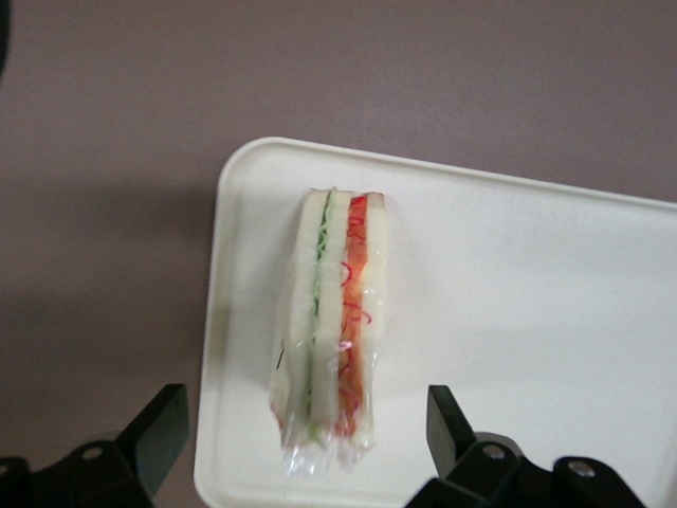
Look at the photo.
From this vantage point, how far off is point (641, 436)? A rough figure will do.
13 in

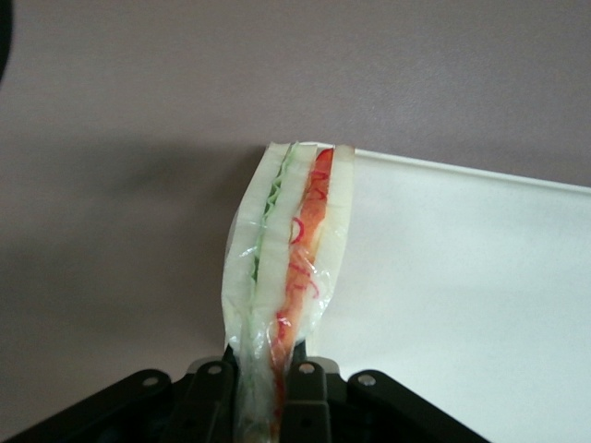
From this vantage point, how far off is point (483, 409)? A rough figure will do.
11 in

